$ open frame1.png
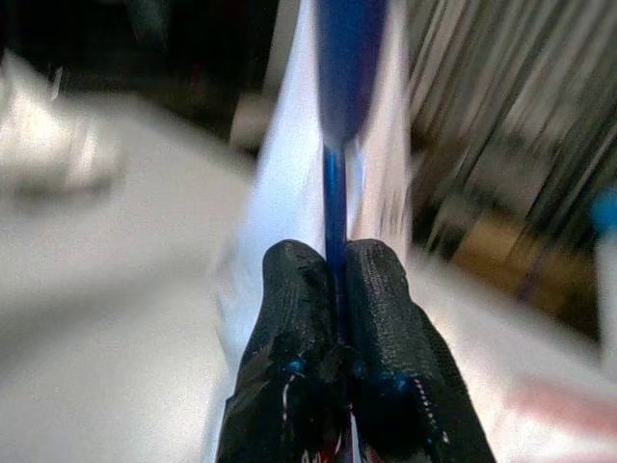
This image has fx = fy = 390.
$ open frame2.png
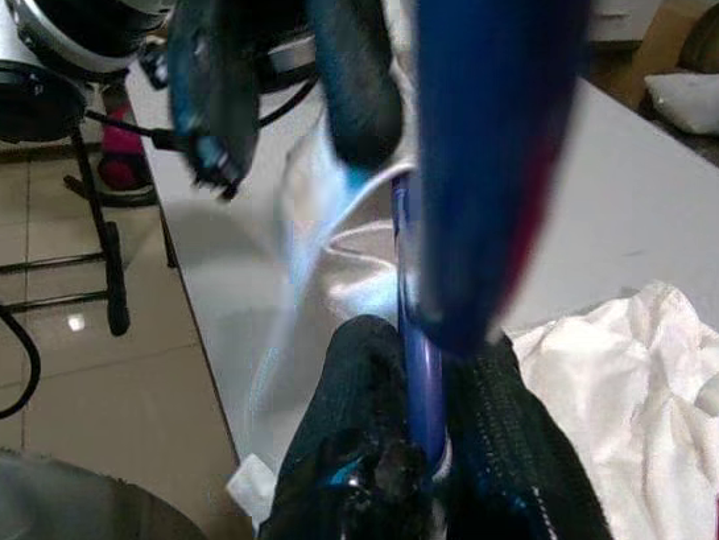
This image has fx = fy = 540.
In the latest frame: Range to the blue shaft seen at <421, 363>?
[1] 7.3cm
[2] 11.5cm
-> [1]
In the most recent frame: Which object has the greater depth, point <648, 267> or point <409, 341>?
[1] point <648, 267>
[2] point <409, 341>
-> [1]
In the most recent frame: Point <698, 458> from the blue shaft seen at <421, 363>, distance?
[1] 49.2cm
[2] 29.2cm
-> [2]
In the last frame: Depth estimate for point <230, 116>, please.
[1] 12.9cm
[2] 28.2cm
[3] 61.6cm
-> [1]
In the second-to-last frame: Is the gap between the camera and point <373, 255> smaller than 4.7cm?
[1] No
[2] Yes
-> [1]
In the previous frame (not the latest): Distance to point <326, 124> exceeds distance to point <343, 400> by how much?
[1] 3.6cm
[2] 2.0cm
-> [2]
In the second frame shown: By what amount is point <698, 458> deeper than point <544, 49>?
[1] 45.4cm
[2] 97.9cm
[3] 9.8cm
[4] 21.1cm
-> [4]
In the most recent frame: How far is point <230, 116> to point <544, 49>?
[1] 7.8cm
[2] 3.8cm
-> [1]
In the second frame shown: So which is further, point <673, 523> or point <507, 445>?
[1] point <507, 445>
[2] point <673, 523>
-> [2]
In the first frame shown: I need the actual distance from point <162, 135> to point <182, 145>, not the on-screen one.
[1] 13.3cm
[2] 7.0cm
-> [2]
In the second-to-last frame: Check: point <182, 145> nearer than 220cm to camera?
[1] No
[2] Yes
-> [2]
